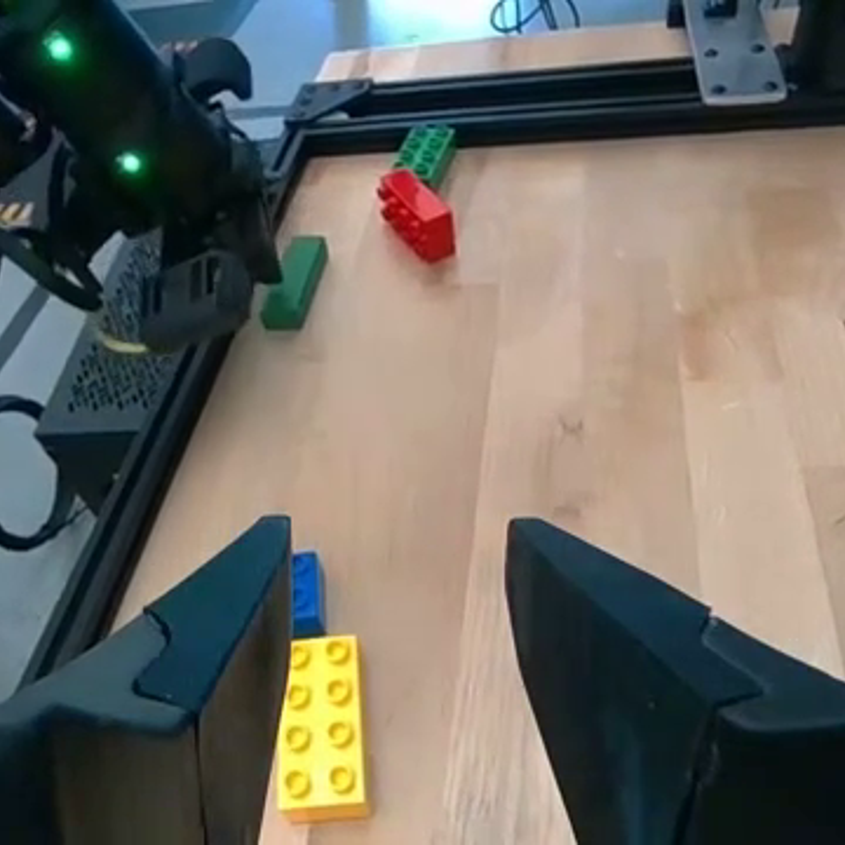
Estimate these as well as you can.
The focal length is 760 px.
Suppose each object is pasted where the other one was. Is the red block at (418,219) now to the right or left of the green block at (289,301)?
left
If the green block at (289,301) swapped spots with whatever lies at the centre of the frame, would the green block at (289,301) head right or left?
right
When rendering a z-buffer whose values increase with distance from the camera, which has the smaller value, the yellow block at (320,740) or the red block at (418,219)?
the yellow block
